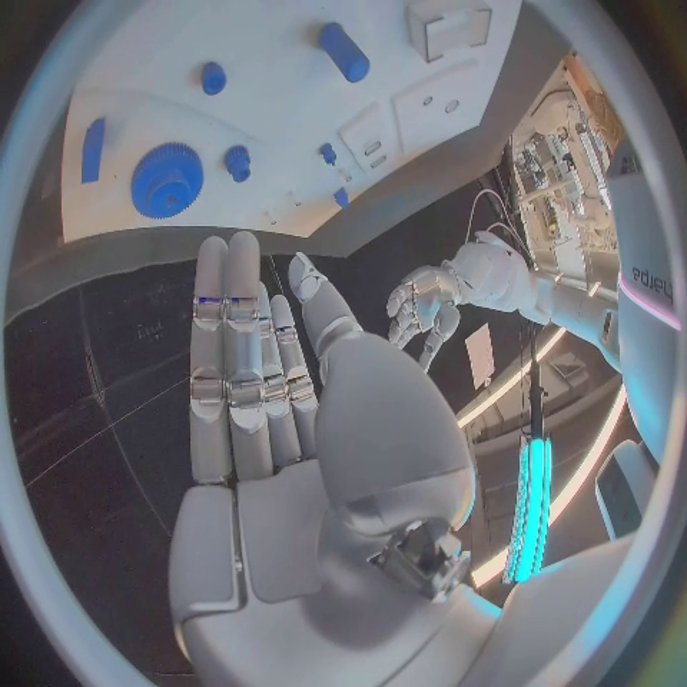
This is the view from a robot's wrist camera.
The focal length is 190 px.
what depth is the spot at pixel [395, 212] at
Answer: 540 mm
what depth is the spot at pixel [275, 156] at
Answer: 154 mm
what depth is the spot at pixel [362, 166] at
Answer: 237 mm
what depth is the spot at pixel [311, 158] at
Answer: 182 mm
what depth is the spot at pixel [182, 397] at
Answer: 518 mm
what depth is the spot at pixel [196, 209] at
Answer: 149 mm
